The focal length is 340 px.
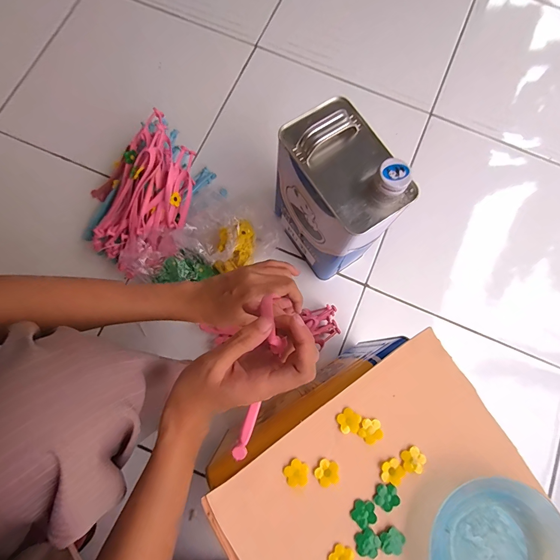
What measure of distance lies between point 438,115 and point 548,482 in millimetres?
690

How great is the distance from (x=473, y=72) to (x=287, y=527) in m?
0.893

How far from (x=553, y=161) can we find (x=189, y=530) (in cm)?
94.2

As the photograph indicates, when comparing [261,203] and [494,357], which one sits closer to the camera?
[261,203]

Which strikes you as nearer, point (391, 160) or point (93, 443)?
point (93, 443)

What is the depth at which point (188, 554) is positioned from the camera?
50.6cm

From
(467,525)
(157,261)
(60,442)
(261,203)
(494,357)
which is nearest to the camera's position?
(60,442)

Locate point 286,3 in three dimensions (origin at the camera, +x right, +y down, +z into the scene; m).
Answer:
(0.014, -0.589, 0.723)

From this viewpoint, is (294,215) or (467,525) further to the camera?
(294,215)

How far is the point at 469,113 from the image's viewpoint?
0.701m

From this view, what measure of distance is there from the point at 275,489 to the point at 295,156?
0.365 metres

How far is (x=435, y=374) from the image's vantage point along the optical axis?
13.73 inches

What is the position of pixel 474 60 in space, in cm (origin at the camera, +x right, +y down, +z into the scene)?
(42.4, -47.8, 73.8)

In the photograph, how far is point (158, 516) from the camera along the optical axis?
10.44 inches

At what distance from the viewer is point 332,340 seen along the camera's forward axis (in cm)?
59.8

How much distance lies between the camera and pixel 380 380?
34.7 cm

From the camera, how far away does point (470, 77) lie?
72.7 cm

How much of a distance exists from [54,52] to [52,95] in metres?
0.084

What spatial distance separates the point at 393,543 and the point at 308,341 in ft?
0.745

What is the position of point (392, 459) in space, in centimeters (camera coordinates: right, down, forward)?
(10.9, 17.4, 32.9)

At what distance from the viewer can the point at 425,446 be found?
1.102 ft

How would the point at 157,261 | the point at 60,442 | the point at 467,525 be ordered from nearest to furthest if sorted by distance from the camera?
the point at 60,442 → the point at 467,525 → the point at 157,261

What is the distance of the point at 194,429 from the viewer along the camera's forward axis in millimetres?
269
